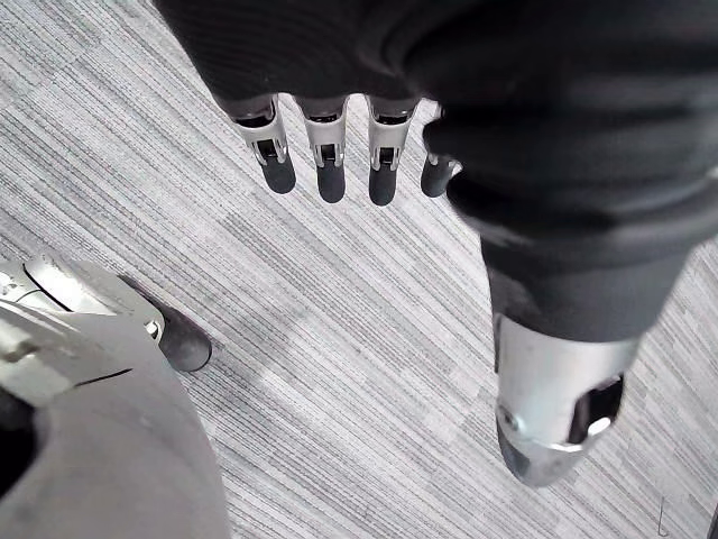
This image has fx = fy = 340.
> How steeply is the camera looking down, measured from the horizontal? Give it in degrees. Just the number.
68
